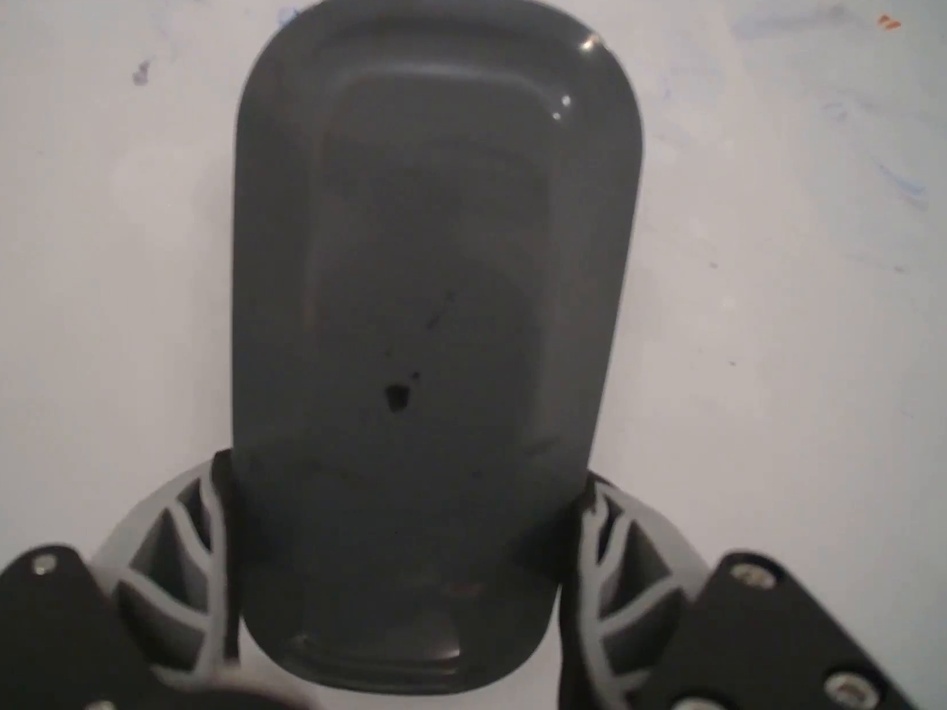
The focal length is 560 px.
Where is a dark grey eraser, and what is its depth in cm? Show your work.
Pixel: (435, 312)
Opposite edges: (231, 334), (611, 347)
Size in pixels = √((611 - 231)² + (347 - 334)²) = 380 px
Actual size ≈ 6.3 cm
Depth = focal length × actual size / size in pixels = 560 × 6.3 / 380 = 9.3 cm
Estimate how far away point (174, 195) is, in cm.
10.7
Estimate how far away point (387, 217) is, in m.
0.083
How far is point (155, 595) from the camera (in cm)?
7.2
